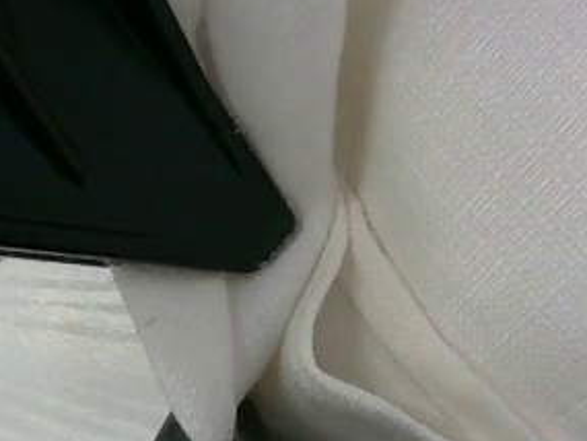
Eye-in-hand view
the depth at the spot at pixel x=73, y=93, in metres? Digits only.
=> 0.110
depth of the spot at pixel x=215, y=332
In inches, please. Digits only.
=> 5.2
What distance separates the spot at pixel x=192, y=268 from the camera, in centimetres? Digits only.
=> 12.4
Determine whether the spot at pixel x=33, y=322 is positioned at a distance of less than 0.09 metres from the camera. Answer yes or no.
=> No.
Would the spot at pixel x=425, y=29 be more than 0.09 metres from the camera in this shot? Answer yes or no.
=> Yes.
